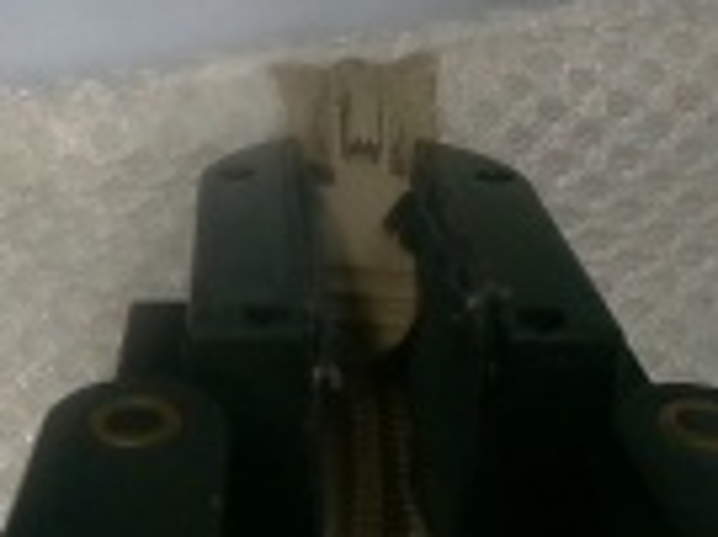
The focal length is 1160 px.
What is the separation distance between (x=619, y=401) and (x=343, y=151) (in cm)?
3.9

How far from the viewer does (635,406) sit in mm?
72

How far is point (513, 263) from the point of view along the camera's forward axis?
0.079 metres

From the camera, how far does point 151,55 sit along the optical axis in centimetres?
11.9

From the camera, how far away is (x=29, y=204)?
0.375ft

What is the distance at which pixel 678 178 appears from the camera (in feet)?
0.398

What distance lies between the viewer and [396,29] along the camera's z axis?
12.3 cm

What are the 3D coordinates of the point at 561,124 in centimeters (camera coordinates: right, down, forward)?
(2.0, -1.5, 12.1)

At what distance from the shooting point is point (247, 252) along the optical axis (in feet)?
0.268

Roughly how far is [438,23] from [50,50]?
0.041 metres

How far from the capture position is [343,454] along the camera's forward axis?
96mm

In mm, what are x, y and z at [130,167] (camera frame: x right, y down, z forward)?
(-24, -10, 116)

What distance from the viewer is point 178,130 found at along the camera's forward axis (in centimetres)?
11.7

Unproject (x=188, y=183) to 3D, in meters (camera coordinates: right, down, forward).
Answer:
(-0.017, -0.008, 0.113)
